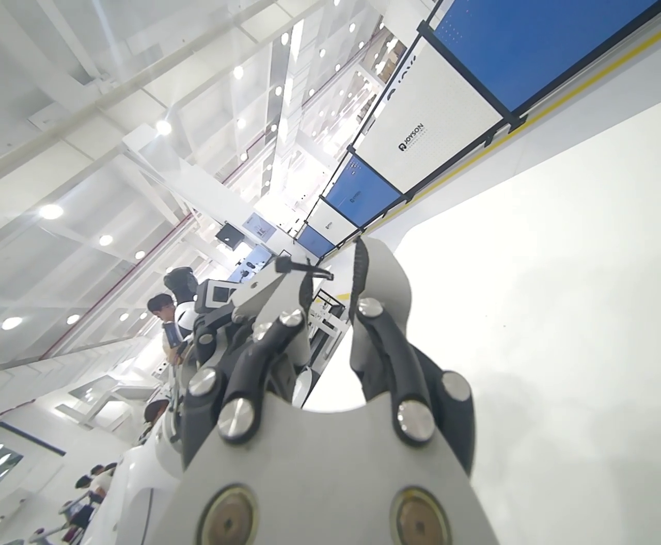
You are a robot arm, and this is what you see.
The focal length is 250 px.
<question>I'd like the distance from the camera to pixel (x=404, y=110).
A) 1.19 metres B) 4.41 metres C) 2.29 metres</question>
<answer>C) 2.29 metres</answer>
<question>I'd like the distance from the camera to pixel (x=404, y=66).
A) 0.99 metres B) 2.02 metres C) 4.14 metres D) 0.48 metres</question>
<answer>B) 2.02 metres</answer>
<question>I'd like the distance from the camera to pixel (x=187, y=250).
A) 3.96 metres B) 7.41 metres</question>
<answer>B) 7.41 metres</answer>
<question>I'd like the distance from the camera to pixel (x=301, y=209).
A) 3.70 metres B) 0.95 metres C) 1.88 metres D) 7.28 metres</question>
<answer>D) 7.28 metres</answer>
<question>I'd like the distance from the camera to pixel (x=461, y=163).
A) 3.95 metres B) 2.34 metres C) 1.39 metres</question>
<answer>B) 2.34 metres</answer>
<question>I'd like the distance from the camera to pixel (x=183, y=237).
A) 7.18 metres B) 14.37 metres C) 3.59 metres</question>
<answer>A) 7.18 metres</answer>
